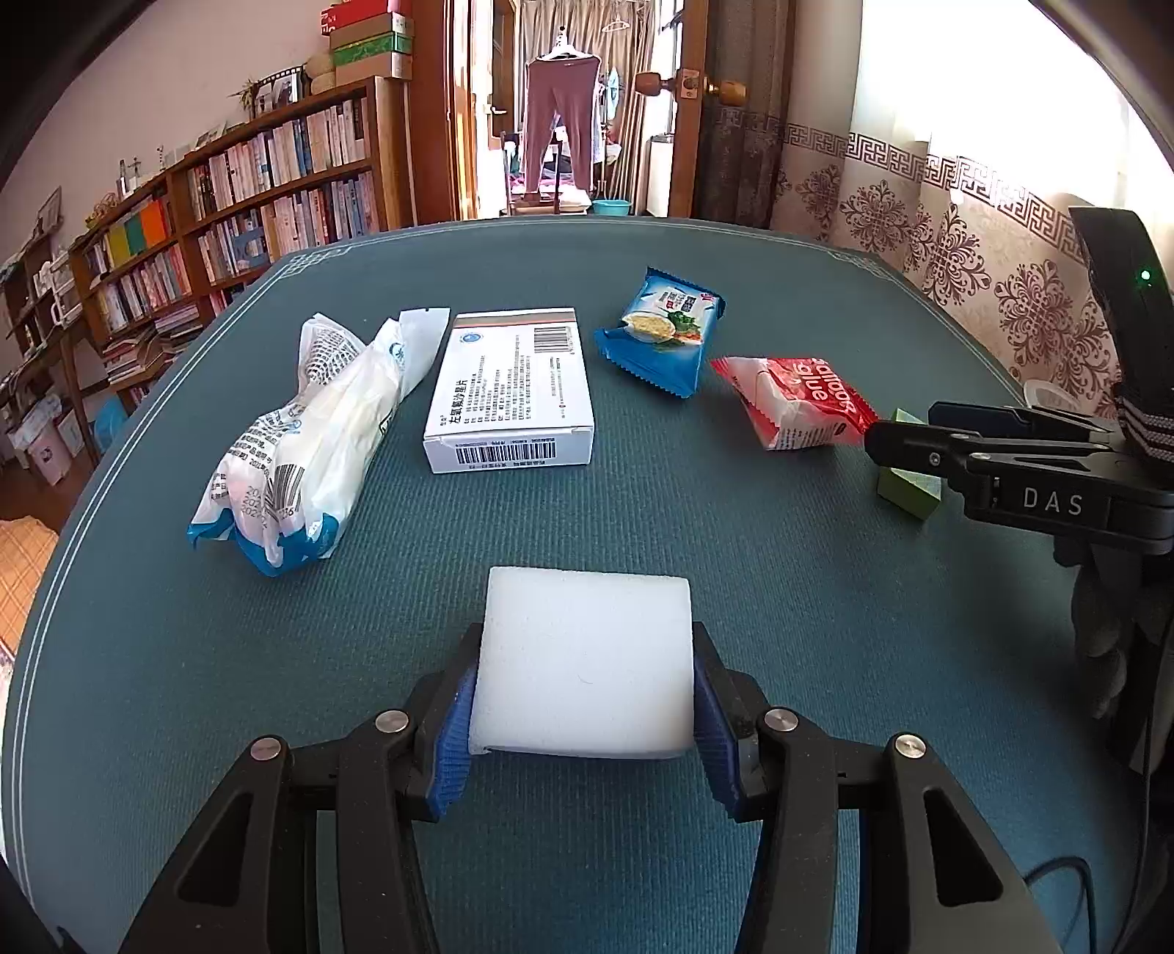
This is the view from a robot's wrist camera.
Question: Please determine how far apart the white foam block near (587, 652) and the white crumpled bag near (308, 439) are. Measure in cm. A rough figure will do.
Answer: Approximately 11 cm

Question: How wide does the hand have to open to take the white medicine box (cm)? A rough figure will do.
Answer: Approximately 6 cm

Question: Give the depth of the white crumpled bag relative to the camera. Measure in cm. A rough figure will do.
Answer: Approximately 12 cm

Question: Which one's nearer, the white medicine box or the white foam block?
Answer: The white foam block

